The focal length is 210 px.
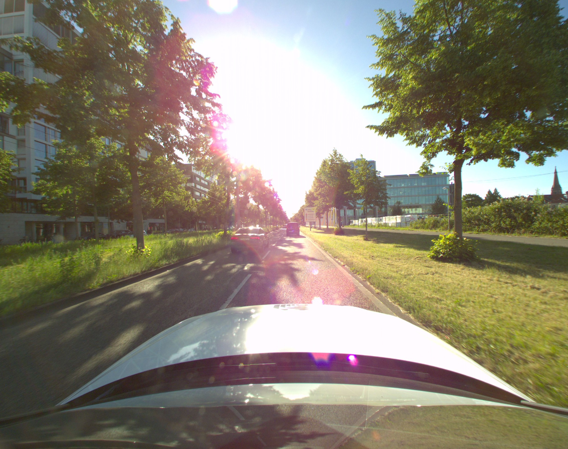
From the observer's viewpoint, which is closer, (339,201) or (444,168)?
(444,168)

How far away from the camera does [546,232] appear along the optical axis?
13.6 metres

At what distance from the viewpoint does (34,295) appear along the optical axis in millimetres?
3958

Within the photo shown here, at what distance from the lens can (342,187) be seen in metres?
25.6

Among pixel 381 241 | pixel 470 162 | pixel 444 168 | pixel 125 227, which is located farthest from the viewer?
pixel 125 227

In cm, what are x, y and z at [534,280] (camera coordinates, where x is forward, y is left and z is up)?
(518, -600, -139)

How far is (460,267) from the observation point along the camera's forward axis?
6702 millimetres

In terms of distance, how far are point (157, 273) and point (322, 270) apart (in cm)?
525

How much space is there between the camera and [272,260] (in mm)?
8983

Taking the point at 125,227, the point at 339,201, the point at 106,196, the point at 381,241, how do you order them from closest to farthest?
the point at 381,241, the point at 106,196, the point at 339,201, the point at 125,227

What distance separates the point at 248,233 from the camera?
10612 millimetres

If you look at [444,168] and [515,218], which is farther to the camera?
[515,218]

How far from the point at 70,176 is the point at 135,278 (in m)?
18.0

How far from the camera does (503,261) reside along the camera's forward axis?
24.1 feet

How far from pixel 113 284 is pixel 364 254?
850 cm

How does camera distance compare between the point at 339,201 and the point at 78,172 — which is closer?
the point at 78,172

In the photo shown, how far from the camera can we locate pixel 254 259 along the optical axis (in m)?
9.36

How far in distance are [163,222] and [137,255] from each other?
7097 cm

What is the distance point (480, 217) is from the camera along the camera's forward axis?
60.6 ft

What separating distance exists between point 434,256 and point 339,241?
775 cm

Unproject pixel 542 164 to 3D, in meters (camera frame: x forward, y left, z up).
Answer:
(6.94, -8.31, 1.88)

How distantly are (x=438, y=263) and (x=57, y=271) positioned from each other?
10925mm

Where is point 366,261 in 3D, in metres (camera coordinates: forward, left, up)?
(7.65, -2.83, -1.34)
